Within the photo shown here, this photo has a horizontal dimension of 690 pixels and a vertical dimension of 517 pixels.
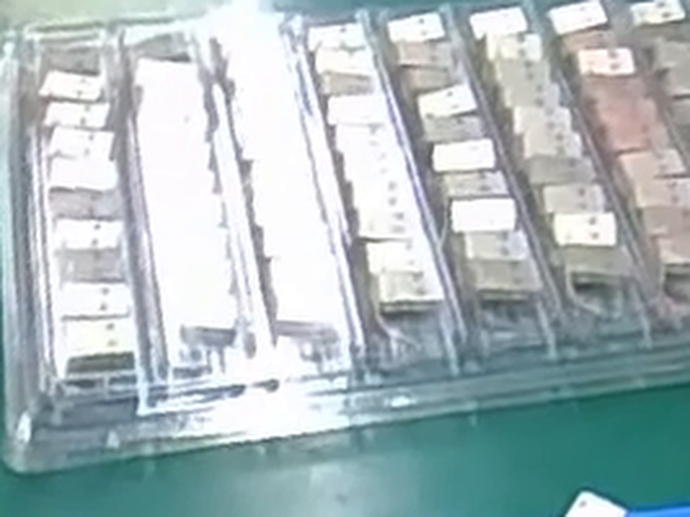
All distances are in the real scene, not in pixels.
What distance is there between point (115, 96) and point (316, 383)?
0.409 ft

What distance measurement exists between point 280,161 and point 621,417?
0.127 meters

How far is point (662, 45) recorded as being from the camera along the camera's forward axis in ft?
1.720

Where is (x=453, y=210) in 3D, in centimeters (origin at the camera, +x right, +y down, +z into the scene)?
(3.2, -1.4, 47.0)

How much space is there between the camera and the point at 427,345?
0.437 metres

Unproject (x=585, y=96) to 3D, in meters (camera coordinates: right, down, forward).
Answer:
(0.077, -0.052, 0.511)

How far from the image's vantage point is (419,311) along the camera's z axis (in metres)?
0.445

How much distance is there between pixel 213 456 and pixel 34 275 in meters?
0.071

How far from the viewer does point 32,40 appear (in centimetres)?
51.8

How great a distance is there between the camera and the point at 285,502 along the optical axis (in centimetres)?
42.2

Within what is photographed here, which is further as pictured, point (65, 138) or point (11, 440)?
point (65, 138)

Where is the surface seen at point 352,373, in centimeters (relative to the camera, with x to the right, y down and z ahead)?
(0.2, 3.1, 43.1)

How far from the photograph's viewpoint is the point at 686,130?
1.636 ft

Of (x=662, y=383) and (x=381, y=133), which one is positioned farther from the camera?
(x=381, y=133)

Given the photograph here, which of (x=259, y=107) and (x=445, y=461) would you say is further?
(x=259, y=107)

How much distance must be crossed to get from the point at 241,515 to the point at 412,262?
0.088m

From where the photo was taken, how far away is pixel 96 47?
50.9cm

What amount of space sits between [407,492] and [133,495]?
0.073 metres

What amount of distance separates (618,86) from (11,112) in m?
0.192

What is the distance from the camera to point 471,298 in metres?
0.448

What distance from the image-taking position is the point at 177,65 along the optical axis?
20.03 inches
